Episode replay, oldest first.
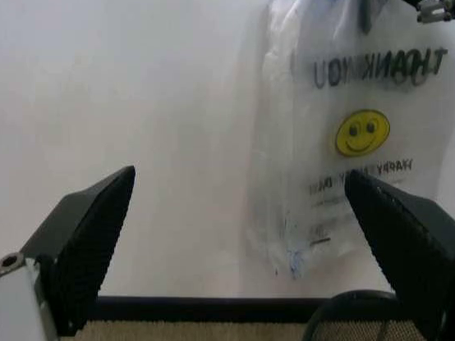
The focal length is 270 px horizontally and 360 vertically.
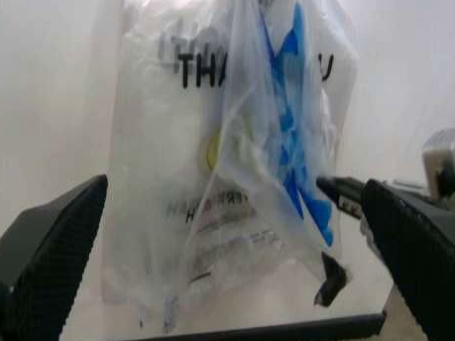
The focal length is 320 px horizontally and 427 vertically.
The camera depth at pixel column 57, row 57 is 37.6 cm.
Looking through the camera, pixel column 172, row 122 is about 37.9 cm away.
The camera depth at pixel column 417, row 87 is 59.9 cm.
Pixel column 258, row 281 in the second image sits 61.7 cm from the camera.
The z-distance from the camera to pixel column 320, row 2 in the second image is 44.5 cm.
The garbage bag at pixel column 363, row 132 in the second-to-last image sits 46.9 cm from the camera.
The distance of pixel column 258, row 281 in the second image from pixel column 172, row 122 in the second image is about 33.5 cm.
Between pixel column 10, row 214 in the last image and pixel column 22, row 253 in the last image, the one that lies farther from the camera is pixel column 10, row 214 in the last image.
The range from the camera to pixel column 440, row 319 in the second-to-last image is 8.1 cm.
